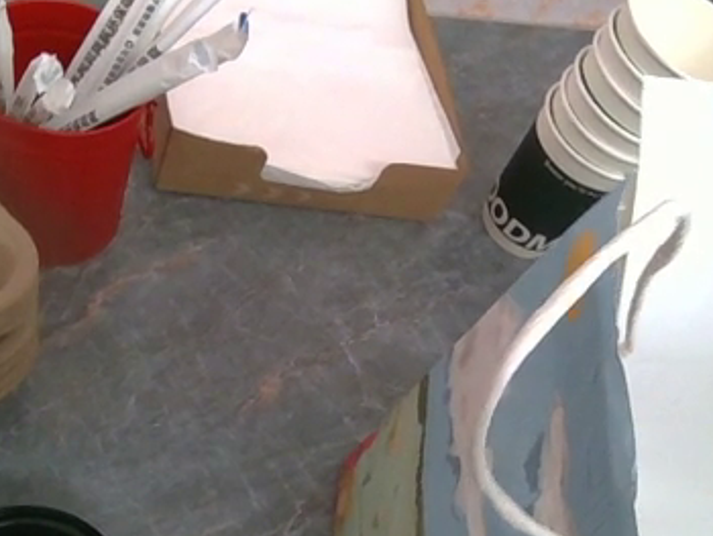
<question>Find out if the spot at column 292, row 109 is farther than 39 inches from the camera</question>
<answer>nope</answer>
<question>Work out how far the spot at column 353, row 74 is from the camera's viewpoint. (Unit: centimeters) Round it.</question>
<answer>Its depth is about 60 centimeters.</answer>
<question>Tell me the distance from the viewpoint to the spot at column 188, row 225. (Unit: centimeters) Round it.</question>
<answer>Roughly 52 centimeters from the viewpoint.</answer>
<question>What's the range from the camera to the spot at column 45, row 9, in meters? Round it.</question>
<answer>0.42 meters, roughly.</answer>
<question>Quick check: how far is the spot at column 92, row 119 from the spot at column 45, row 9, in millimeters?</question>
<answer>Roughly 93 millimeters in a straight line.</answer>
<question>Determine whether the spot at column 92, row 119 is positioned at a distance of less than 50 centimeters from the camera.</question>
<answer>yep</answer>
